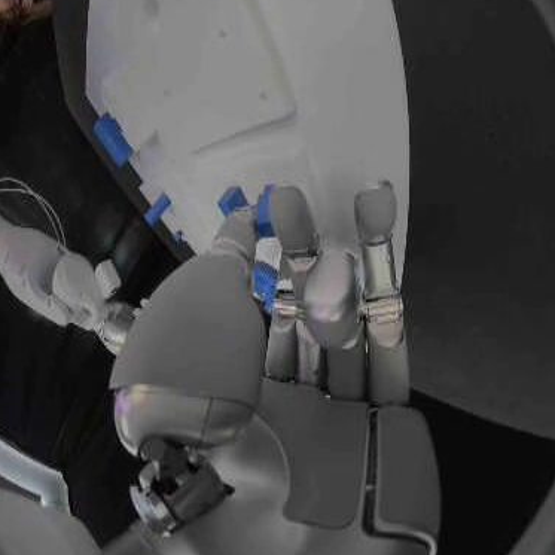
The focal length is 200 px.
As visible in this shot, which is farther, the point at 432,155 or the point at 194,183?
the point at 194,183

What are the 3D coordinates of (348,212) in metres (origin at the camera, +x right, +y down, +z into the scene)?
(0.046, -0.033, 0.124)

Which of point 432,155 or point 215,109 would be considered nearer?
point 432,155

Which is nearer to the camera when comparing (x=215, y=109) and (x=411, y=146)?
(x=411, y=146)

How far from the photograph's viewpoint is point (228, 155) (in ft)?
0.46

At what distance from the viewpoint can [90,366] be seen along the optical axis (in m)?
0.86

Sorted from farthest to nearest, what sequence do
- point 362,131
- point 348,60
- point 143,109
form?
point 143,109 → point 362,131 → point 348,60

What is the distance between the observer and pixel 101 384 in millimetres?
909

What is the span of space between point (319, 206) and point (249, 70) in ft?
0.26

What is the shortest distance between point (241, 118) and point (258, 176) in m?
0.04

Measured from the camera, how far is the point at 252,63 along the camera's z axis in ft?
0.26

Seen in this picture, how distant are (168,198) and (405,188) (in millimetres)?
260

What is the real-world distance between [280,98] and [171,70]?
8.6 centimetres

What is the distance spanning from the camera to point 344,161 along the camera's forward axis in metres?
0.10

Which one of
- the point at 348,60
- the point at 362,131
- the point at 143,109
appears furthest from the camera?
the point at 143,109

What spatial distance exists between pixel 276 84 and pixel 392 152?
0.06 metres

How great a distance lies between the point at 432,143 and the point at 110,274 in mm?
422

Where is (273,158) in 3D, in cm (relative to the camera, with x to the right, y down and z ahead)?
(-0.2, -6.0, 12.0)

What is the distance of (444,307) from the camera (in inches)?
4.74

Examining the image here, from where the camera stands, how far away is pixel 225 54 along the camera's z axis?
0.08 metres

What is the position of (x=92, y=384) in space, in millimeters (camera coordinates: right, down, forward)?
(-1117, 552, 865)

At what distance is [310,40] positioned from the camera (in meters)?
0.06

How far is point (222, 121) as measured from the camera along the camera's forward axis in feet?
0.37
